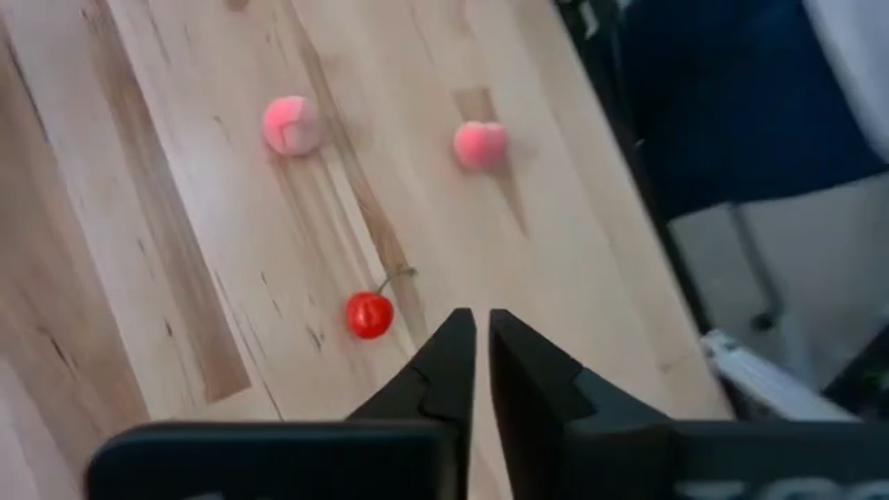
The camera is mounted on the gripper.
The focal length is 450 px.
More than 1.5 cm wide: is that true of the small pink fruit at (292, 131)? Answer yes or no.
yes
For this image, determine the depth of the small pink fruit at (292, 131).
23.7 cm
